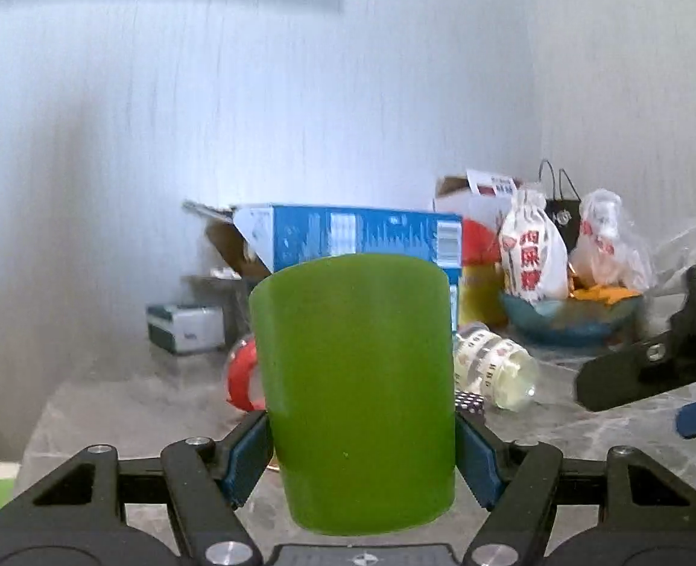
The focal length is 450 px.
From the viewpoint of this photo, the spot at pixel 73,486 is 76 millimeters away.
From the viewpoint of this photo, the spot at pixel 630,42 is 848 millimeters away.
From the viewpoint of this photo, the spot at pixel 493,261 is 777 millimeters away.
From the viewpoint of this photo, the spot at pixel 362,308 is 120 millimeters away.
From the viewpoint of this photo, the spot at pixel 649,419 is 322 millimeters away.
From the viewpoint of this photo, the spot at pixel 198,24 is 746 millimeters away.
